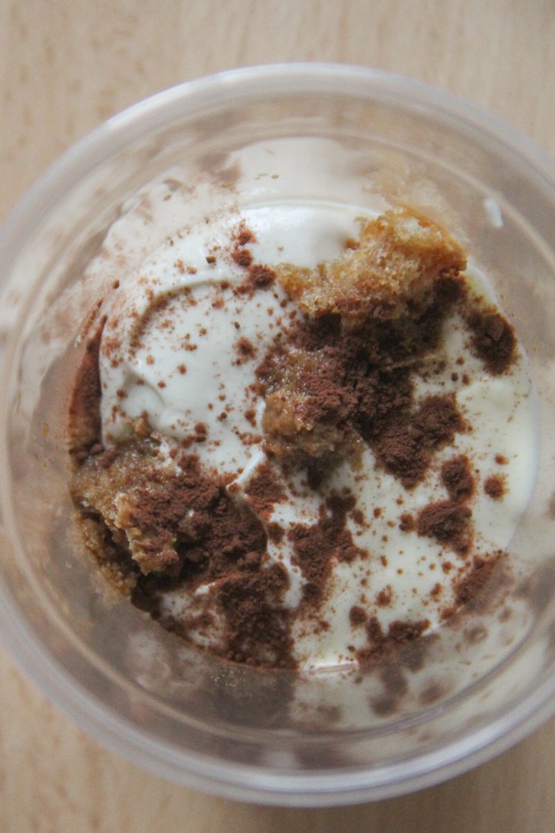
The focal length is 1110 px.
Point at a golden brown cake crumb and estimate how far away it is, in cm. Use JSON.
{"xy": [377, 270], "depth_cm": 14.3}
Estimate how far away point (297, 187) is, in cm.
15.6
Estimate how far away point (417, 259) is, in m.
0.143
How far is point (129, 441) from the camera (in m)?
0.153
